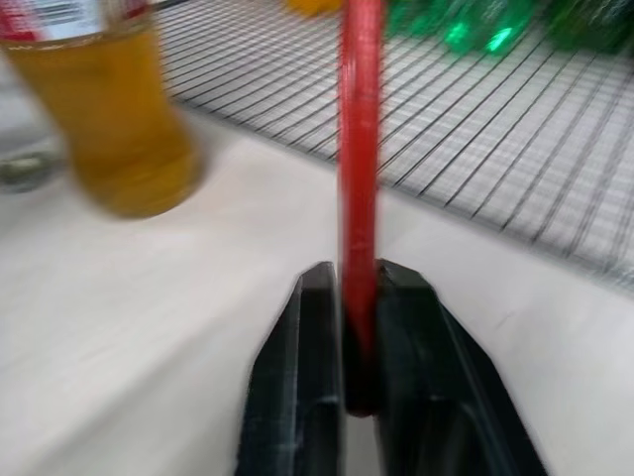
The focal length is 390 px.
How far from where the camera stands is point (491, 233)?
0.595 feet

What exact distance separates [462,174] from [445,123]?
54 millimetres

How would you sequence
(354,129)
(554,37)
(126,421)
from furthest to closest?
1. (554,37)
2. (126,421)
3. (354,129)

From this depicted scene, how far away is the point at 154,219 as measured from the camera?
199mm

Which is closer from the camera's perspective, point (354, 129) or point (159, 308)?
point (354, 129)

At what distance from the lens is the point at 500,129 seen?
0.801 ft

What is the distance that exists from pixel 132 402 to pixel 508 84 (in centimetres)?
30.7

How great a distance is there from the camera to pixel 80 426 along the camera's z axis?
127 millimetres

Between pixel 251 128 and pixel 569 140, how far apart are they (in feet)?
0.64

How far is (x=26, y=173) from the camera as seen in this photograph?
22.0cm

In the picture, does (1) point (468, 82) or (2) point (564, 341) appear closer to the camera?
(2) point (564, 341)

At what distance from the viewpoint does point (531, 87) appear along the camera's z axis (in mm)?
282

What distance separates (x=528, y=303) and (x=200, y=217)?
152 millimetres

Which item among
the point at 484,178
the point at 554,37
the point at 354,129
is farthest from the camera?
the point at 554,37

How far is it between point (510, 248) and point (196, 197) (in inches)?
6.11

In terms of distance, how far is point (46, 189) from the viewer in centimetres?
21.7

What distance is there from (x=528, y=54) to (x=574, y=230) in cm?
20.3

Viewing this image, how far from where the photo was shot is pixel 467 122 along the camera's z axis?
0.824 ft

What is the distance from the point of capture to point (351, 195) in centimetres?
7.2

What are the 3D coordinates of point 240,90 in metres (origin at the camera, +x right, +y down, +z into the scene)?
(-0.052, -0.106, 0.287)

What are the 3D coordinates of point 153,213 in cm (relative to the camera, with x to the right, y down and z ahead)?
(-7.8, -1.1, 19.2)

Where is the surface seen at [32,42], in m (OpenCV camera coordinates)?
(-0.096, -0.066, 0.134)

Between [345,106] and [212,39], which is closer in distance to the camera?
[345,106]
